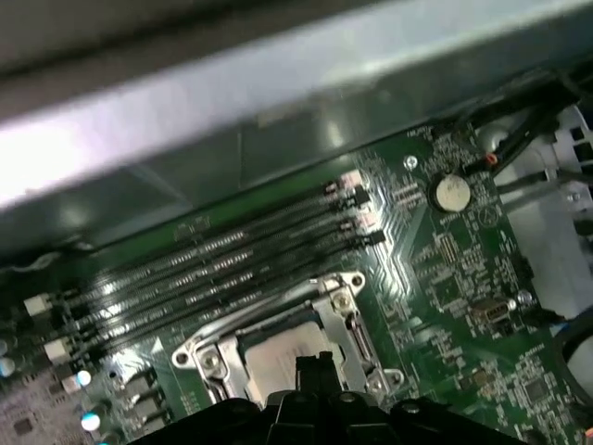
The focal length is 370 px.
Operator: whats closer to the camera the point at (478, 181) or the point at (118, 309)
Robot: Of the point at (118, 309) and the point at (478, 181), the one nearer the lens is the point at (118, 309).
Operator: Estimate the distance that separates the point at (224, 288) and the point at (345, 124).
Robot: The distance of the point at (224, 288) from the point at (345, 124) is about 10.0 cm.
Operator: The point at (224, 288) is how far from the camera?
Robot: Looking through the camera, the point at (224, 288) is about 17.9 cm away.
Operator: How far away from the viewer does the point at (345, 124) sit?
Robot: Seen from the camera, the point at (345, 124) lies at a depth of 12.1 cm.
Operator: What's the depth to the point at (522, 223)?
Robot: The point at (522, 223) appears at a camera distance of 22.5 cm.
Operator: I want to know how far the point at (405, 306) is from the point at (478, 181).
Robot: The estimated distance from the point at (478, 181) to the point at (405, 306) is 8.1 cm.
